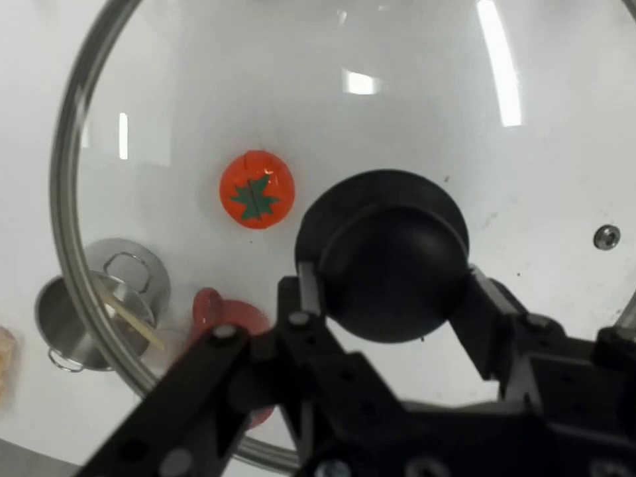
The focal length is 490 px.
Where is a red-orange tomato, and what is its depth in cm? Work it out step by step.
Position in the image: (258, 183)
Endpoints: (231, 163), (284, 216)
Span in the image = √((284 − 231)² + (216 − 163)²) = 75 px
True span ≈ 6.0 cm
Distance = focal length × true span ÷ span in the image = 490 × 6.0 ÷ 75 = 39.2 cm
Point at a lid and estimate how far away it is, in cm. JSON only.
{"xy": [243, 100], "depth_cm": 38.6}
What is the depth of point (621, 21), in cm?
35.8
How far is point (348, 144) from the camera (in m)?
0.399
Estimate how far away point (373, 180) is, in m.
0.176
